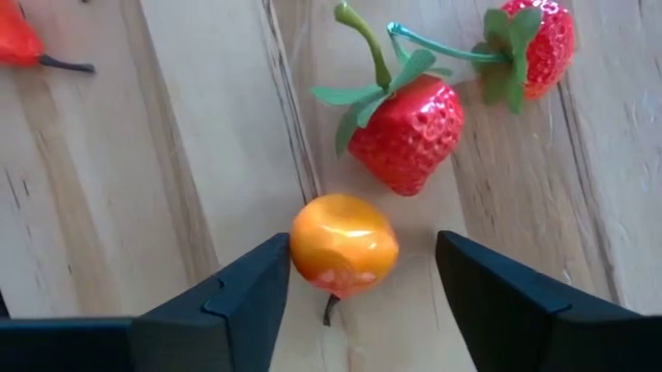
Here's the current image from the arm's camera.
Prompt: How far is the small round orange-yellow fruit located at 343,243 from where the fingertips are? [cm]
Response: 2.6 cm

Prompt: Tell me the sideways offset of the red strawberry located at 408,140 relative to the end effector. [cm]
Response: right 0.6 cm

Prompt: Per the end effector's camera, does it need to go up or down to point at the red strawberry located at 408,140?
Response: up

